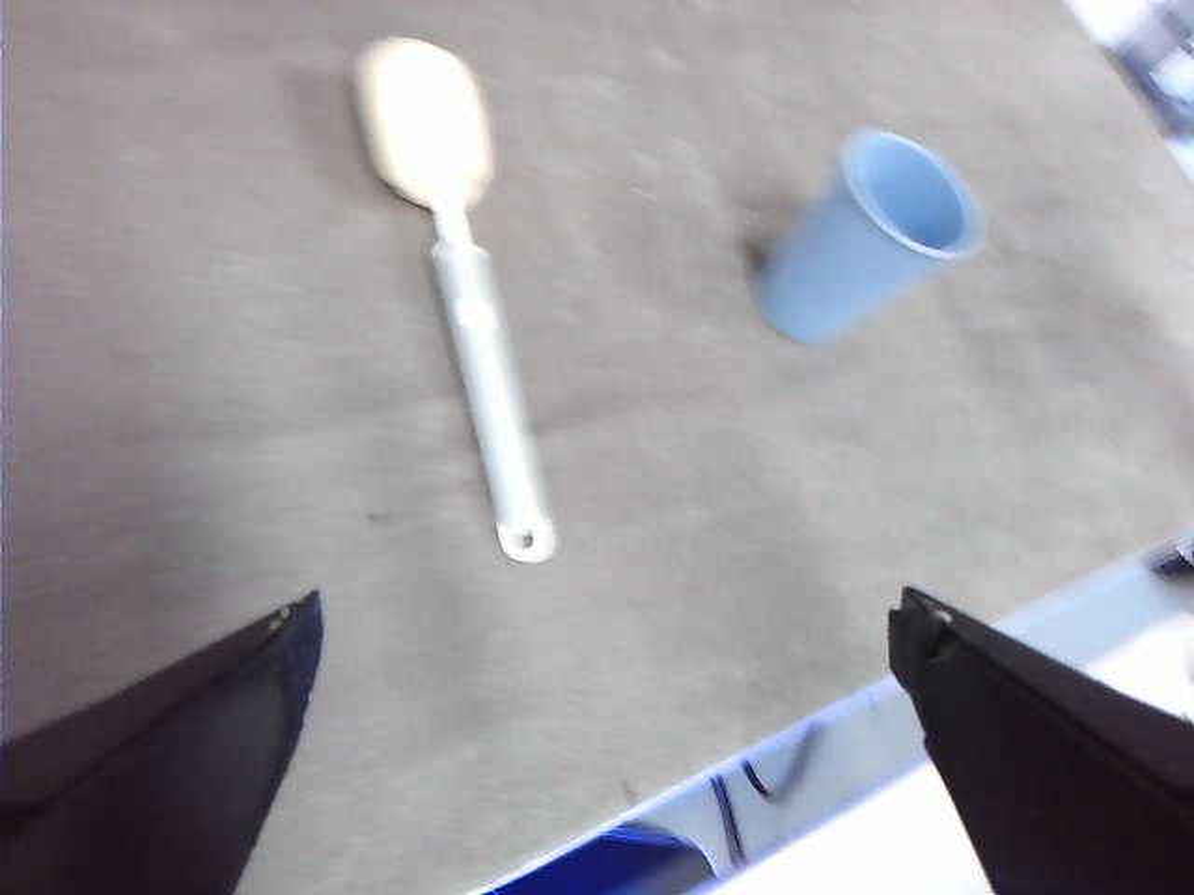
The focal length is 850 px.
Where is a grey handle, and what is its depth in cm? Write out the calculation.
Location: (474, 316)
Edges: (458, 244), (533, 562)
Span in the image = sqrt((533 - 458)^2 + (562 - 244)^2) = 327 px
Real span ≈ 16.3 cm
Distance = focal length * real span / span in the image = 850 * 16.3 / 327 = 42.4 cm
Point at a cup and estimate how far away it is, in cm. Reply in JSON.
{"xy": [840, 260], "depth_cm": 45.2}
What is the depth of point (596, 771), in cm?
35.3
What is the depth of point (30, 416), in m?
0.320
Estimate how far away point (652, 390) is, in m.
0.449
